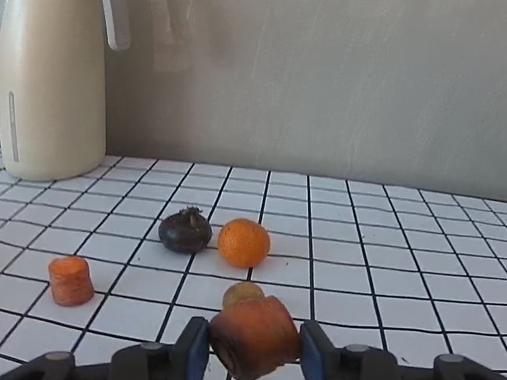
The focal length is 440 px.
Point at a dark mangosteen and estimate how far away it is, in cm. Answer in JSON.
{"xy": [185, 230], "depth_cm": 34.2}
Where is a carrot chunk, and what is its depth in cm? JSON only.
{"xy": [257, 339], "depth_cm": 13.3}
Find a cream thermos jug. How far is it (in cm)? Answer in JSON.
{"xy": [53, 65], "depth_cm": 40.6}
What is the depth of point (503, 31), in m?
0.46
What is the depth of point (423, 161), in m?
0.54
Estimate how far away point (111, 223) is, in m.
0.39
